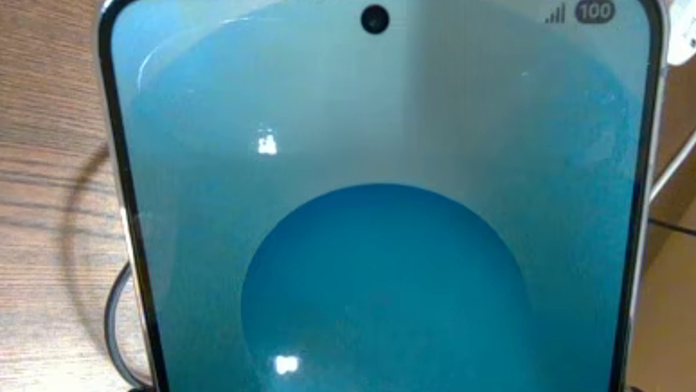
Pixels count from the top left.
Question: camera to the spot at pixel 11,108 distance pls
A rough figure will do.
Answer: I'd say 0.23 m.

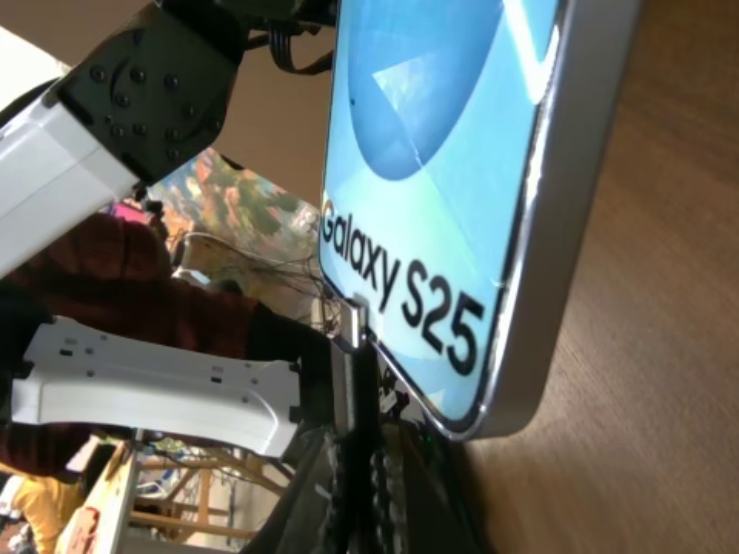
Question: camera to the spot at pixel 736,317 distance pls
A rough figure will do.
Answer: I'd say 0.33 m.

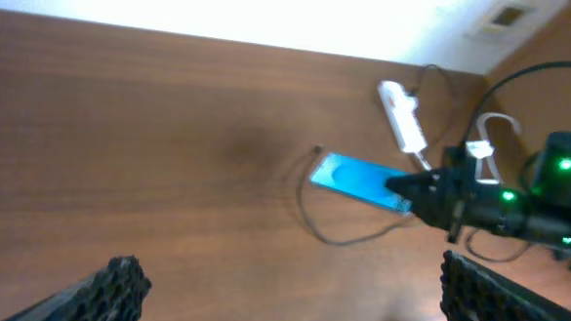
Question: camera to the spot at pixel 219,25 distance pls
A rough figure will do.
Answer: I'd say 0.74 m.

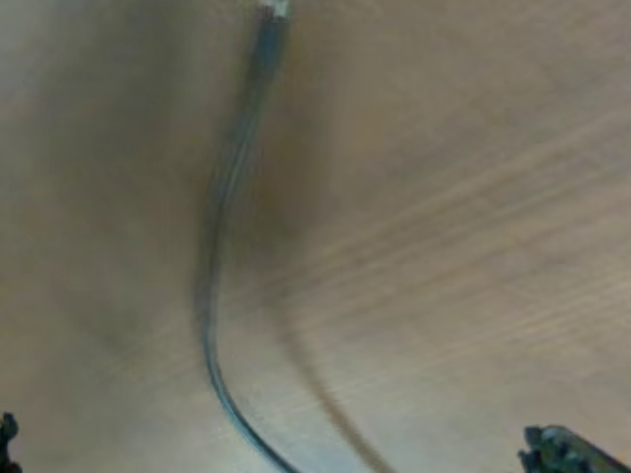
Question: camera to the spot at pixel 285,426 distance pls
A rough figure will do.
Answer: I'd say 0.25 m.

